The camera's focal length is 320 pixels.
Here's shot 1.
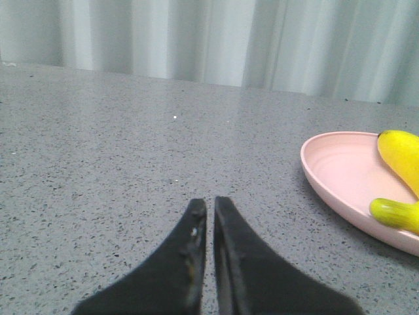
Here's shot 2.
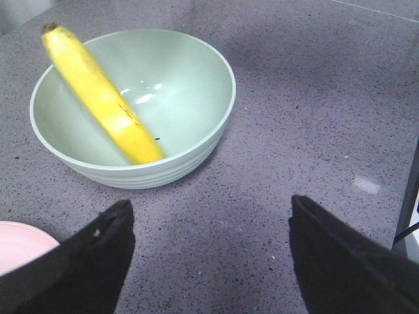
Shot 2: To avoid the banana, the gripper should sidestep right.
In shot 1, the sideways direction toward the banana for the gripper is right.
